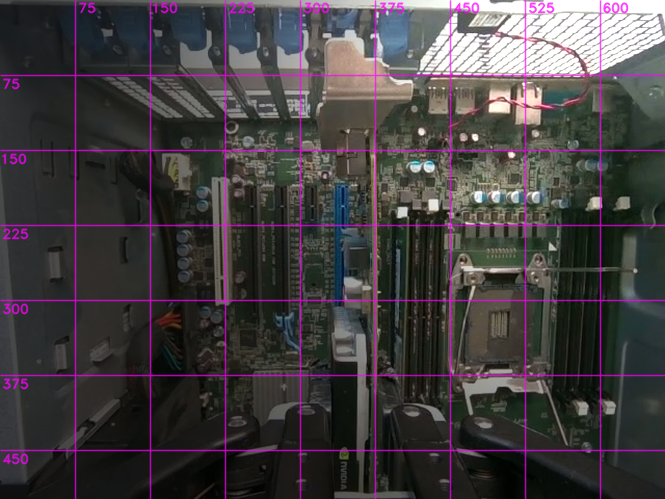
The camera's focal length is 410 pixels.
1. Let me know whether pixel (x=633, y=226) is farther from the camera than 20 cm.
Yes.
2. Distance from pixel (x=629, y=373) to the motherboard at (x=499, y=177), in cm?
About 17.3 cm.
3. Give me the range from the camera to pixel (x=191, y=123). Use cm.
About 27.7 cm.
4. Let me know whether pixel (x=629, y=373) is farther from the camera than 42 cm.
No.
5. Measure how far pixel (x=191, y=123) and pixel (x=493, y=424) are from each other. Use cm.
About 25.8 cm.
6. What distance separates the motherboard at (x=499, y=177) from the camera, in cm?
About 28.9 cm.
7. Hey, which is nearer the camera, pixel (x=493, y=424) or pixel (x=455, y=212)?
Pixel (x=493, y=424).
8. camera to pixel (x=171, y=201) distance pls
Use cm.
About 27.7 cm.
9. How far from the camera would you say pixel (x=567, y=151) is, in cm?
About 28.9 cm.
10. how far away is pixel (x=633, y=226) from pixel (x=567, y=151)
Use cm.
About 7.2 cm.
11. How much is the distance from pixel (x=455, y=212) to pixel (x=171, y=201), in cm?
About 19.7 cm.
